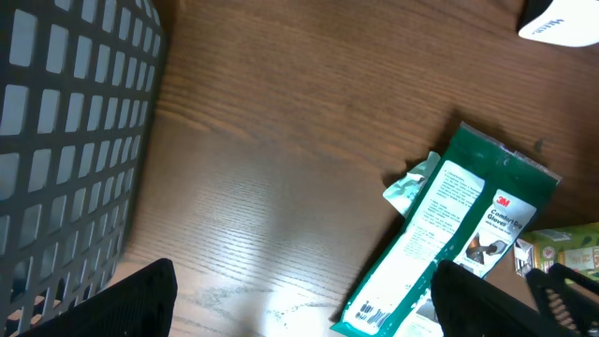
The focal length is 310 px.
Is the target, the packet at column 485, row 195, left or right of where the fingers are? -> Right.
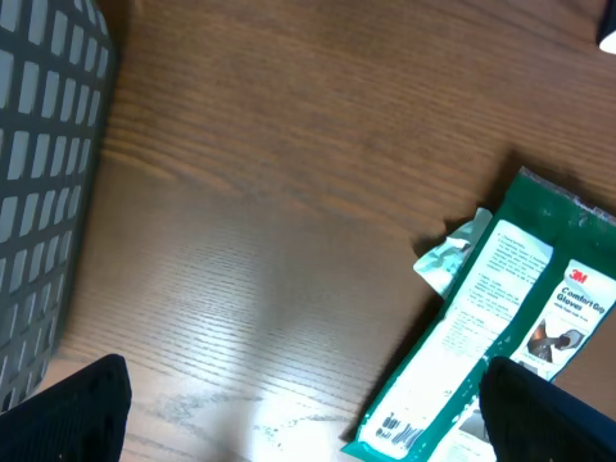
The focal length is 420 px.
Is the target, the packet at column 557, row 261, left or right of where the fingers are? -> Right.
